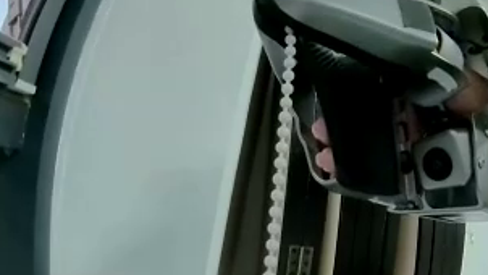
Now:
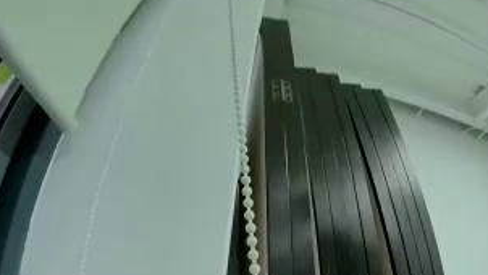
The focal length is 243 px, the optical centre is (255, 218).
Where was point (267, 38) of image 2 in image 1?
out of view
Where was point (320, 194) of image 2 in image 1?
hidden
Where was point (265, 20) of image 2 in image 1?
out of view
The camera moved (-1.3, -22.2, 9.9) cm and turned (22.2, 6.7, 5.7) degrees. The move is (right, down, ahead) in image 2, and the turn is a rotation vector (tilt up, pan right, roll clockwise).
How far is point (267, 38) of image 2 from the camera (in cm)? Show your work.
In image 1: out of view, so can't triangulate
Depth by eye ≈ 42.1 cm
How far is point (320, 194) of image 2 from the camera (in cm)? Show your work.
In image 1: hidden, so can't triangulate
Depth by eye ≈ 46.1 cm
